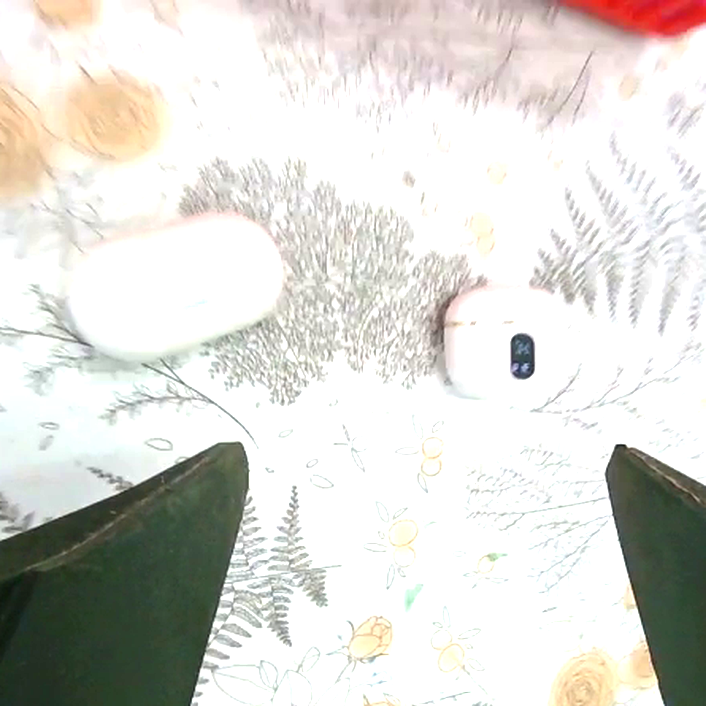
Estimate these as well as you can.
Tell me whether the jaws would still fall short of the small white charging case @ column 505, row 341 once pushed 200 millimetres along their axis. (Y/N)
N.

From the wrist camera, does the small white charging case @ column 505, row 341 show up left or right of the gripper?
Pretty sure it's right.

